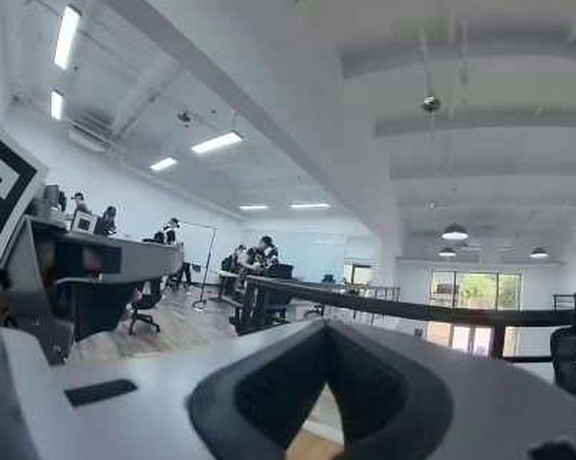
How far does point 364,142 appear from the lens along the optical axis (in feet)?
10.417

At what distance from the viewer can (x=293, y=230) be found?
19.559 ft

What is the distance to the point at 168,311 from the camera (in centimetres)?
353.6

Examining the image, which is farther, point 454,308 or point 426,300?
point 426,300

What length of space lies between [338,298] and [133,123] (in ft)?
18.125

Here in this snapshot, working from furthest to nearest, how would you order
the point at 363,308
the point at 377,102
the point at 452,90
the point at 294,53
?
1. the point at 377,102
2. the point at 452,90
3. the point at 294,53
4. the point at 363,308

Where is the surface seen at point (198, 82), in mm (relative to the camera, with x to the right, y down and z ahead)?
(-1502, -2296, 2965)

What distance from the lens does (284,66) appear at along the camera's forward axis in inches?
63.17

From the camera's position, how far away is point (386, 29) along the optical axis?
166.8 cm

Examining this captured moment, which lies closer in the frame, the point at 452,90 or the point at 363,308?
the point at 363,308

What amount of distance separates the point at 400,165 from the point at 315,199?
245.9 centimetres

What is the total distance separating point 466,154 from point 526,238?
346.0 centimetres

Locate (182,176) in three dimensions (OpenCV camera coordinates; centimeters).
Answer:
(-304.9, -147.4, 594.4)

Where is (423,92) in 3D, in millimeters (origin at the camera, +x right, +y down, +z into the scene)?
(1831, -1935, 2297)

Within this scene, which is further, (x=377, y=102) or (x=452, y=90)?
(x=377, y=102)

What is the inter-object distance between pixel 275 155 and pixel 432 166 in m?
3.527

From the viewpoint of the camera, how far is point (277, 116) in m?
1.628

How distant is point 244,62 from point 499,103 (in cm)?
345.7

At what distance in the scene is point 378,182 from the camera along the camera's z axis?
3.891 m

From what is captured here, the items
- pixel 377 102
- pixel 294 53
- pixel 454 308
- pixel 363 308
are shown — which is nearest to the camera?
pixel 454 308

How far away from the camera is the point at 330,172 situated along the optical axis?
2.378m

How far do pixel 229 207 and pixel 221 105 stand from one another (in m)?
3.739

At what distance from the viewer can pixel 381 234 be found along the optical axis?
4401mm
